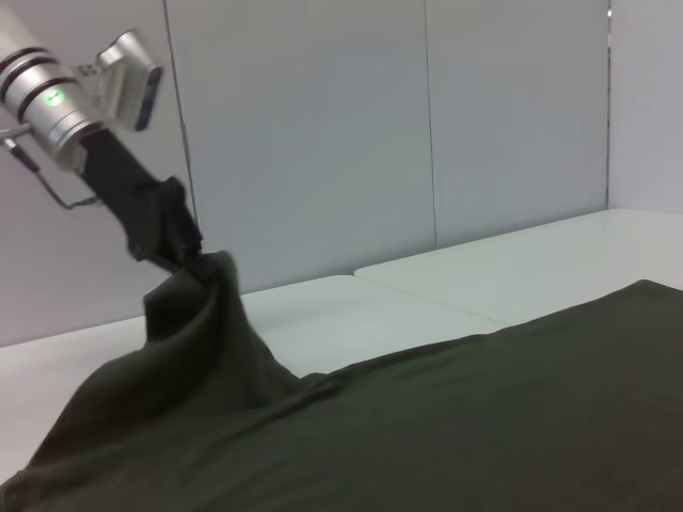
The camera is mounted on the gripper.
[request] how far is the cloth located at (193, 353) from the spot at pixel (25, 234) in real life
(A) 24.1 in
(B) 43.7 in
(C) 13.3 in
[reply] C
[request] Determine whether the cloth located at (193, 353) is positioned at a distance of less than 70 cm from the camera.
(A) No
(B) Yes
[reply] B
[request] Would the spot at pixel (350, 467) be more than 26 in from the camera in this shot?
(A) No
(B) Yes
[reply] A
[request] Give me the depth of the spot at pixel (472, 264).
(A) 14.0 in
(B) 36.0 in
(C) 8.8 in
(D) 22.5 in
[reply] B
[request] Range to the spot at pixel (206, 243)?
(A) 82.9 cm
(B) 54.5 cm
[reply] A
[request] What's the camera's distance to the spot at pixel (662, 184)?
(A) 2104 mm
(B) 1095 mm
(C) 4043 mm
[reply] B
